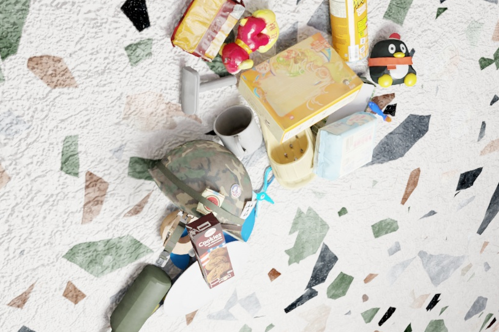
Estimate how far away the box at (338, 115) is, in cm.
127.8
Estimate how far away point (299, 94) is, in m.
1.058
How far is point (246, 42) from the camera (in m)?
1.006
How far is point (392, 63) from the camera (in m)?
1.197
